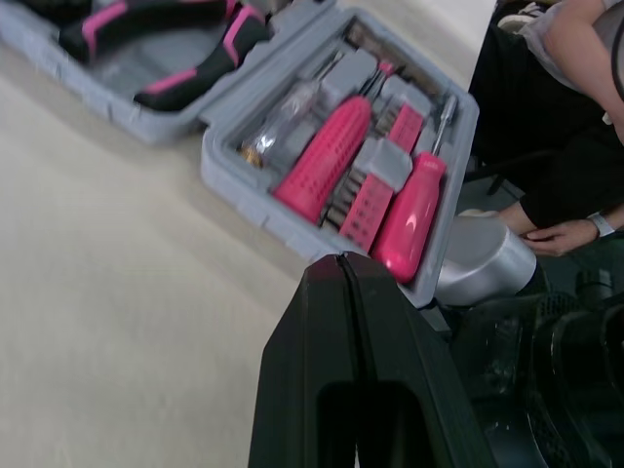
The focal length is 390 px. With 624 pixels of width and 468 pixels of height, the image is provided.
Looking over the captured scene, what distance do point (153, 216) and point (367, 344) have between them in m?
0.12

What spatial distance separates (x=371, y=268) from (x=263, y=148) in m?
0.11

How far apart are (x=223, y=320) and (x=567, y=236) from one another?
1.17m

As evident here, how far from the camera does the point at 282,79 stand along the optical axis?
19.8cm

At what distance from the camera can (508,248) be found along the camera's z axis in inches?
13.24

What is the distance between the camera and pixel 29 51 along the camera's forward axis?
0.15 m

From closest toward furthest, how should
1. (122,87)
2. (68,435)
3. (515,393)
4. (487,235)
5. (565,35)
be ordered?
(68,435) < (122,87) < (515,393) < (487,235) < (565,35)

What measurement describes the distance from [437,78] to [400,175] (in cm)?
11.9

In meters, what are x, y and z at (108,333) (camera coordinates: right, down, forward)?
(-0.068, 0.033, 0.127)

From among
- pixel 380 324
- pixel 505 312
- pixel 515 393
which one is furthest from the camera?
pixel 505 312

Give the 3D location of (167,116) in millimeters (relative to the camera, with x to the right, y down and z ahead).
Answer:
(-59, -49, 155)

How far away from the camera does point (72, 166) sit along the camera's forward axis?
0.485 ft

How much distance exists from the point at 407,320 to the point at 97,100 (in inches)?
5.87

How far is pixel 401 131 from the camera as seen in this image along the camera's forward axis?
0.748 feet

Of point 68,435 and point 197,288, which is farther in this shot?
point 197,288

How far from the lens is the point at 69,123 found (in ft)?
0.51

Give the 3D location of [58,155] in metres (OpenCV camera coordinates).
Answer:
(-0.099, -0.031, 0.147)

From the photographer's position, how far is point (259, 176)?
16.1cm

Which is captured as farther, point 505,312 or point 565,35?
point 565,35

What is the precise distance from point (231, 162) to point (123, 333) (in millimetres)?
75

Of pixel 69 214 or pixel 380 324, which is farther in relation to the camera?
pixel 69 214

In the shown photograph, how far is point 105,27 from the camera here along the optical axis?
157 millimetres

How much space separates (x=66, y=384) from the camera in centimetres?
11.5
